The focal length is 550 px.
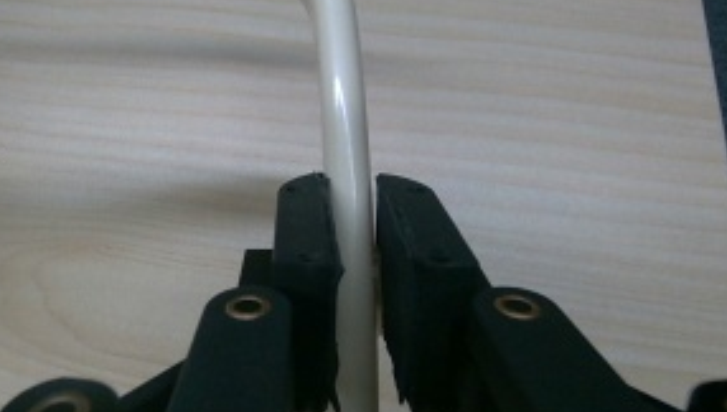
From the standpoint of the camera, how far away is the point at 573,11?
214mm

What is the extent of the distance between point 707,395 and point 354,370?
0.156 ft

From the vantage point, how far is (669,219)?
182 mm

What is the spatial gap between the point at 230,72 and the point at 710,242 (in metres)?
0.166

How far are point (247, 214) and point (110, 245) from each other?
0.046m

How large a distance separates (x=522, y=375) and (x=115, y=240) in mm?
147

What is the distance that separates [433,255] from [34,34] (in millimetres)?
202

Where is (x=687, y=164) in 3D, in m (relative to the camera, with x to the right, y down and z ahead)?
(0.104, -0.014, 0.189)

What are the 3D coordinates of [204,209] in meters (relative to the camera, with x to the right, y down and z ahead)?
(-0.053, 0.001, 0.177)

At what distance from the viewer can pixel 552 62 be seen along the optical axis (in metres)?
0.204

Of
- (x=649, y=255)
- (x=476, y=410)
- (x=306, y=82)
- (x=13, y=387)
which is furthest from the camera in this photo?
(x=306, y=82)

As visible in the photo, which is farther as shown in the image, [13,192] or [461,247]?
[13,192]

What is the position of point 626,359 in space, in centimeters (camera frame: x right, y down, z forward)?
(7.3, 4.3, 16.4)

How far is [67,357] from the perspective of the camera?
0.515 feet

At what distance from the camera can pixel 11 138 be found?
7.28 inches

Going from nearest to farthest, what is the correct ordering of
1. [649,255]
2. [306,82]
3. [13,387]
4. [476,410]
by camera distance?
1. [476,410]
2. [13,387]
3. [649,255]
4. [306,82]

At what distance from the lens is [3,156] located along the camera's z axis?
0.182 meters

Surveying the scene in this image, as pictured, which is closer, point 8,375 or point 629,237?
point 8,375

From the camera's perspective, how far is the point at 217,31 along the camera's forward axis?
8.12 inches

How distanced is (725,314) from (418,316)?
13.4 cm

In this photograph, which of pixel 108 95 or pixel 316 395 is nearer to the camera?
pixel 316 395

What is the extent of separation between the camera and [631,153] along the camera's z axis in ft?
0.624

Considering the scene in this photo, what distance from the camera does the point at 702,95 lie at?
200 millimetres
